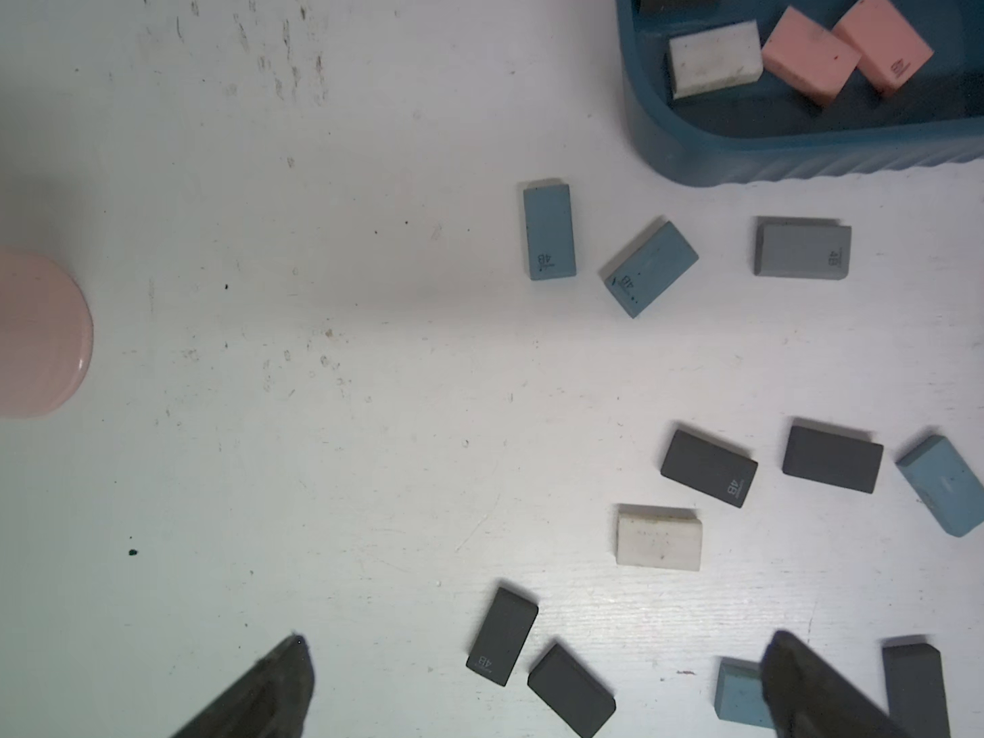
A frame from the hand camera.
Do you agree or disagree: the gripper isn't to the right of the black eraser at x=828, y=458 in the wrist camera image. Agree.
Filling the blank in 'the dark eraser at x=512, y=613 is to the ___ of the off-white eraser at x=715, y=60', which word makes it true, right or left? Left.
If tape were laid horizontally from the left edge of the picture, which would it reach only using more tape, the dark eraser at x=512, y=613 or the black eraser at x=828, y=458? The black eraser.
